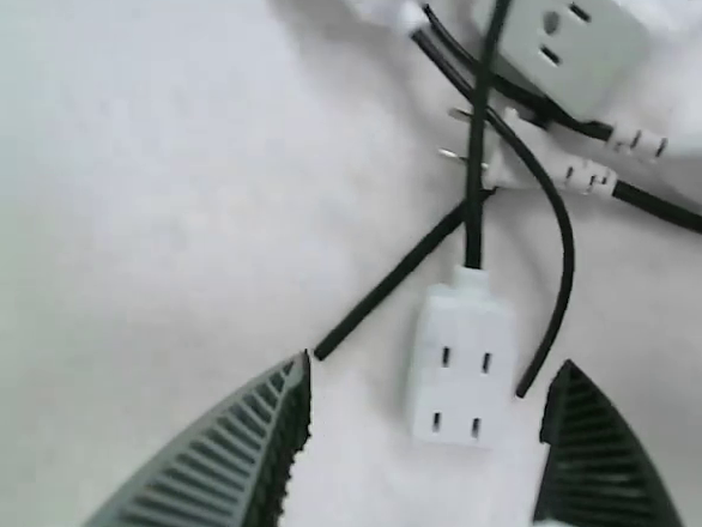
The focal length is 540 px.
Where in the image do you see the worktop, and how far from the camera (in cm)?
[104, 164], 16.8 cm

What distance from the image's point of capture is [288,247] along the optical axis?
0.169 metres

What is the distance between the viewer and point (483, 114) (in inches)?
5.92

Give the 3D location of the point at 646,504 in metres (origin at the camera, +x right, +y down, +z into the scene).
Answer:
(0.046, 0.038, 0.087)

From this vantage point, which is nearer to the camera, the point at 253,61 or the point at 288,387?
the point at 288,387

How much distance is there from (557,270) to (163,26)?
13.7 cm

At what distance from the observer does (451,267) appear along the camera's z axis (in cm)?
16.8

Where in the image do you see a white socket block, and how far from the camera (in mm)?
(459, 344), 164 mm

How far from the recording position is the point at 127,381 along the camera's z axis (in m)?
0.181

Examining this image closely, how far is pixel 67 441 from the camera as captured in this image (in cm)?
18.7

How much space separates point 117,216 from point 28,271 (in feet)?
0.122

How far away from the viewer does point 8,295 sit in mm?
178

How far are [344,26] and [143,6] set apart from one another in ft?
0.193

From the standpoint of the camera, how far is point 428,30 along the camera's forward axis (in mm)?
154

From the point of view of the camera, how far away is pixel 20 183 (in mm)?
170

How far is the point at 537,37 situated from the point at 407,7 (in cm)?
3.6

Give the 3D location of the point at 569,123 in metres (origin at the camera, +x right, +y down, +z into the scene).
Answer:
(0.062, -0.040, 0.158)

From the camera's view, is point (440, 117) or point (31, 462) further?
point (31, 462)

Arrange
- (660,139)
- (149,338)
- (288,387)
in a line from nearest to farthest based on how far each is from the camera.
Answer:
1. (288,387)
2. (660,139)
3. (149,338)
